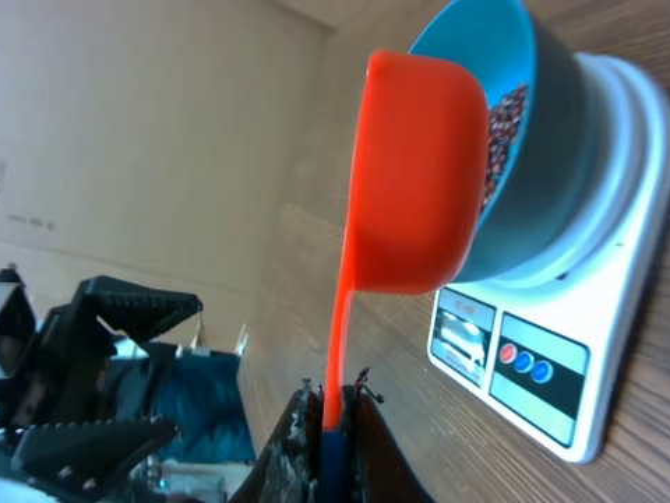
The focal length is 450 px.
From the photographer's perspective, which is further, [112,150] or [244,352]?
[244,352]

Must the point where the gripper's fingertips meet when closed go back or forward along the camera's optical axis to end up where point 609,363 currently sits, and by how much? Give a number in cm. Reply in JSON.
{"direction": "forward", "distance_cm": 12.2}

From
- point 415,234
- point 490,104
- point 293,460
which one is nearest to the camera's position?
point 293,460

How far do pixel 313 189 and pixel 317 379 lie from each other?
0.351 meters

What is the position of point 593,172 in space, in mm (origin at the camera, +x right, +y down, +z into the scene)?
(127, -39, 217)

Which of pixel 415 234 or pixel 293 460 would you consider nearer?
pixel 293 460

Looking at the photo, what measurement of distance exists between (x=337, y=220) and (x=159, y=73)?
51.9 cm

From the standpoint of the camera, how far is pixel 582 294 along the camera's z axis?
0.231 m

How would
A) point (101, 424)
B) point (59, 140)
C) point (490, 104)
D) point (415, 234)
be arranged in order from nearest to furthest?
1. point (415, 234)
2. point (101, 424)
3. point (490, 104)
4. point (59, 140)

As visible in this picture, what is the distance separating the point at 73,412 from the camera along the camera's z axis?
306mm

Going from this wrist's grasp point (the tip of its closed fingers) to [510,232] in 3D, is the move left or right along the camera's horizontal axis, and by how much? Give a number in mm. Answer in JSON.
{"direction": "right", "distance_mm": 78}

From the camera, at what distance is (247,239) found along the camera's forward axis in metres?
1.046

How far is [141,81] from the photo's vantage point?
89.6 centimetres

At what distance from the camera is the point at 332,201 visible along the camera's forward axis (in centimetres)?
70.0

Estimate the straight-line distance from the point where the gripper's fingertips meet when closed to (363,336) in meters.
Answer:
0.413

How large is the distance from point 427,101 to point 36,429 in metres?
0.277

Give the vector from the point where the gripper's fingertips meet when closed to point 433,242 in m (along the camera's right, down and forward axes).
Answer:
(0.019, -0.036, 0.002)

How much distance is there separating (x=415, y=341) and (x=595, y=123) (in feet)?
0.804

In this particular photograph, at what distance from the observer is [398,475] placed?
0.060m

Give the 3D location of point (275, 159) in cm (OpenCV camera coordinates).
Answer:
(-13.1, -20.4, 101.5)

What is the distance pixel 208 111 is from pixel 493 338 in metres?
0.826

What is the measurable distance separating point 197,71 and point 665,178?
0.890 m

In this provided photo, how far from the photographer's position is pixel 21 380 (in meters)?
0.280

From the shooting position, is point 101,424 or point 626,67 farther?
point 101,424

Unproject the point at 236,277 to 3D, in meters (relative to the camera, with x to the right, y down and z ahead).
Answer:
(-0.227, 0.060, 1.062)

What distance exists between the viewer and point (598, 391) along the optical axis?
0.218m

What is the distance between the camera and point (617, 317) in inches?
8.44
